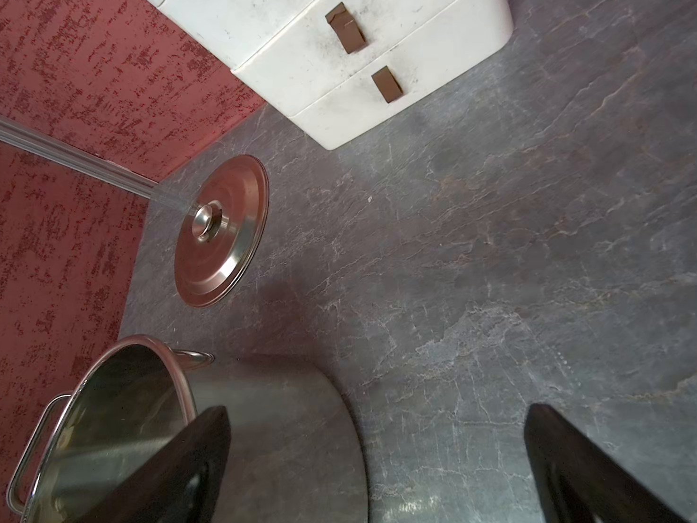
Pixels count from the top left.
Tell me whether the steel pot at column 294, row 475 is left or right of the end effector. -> Left.
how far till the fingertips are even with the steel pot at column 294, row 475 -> 6.8 cm.
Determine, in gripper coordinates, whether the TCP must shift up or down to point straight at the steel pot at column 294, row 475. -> Down.
